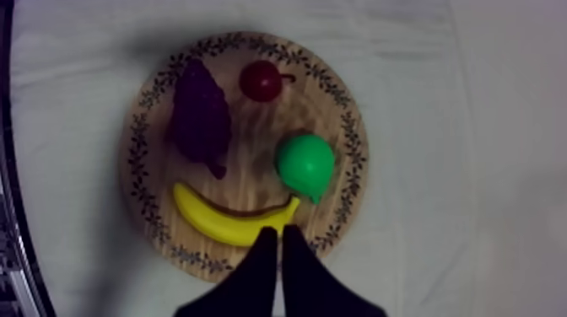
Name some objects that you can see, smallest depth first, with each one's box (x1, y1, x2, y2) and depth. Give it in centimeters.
purple grape bunch: [170, 59, 232, 180], 31.8 cm
yellow banana: [173, 183, 300, 246], 34.0 cm
red cherry: [240, 60, 290, 102], 34.6 cm
green toy fruit: [276, 134, 335, 204], 35.2 cm
round wooden board: [119, 32, 368, 282], 40.7 cm

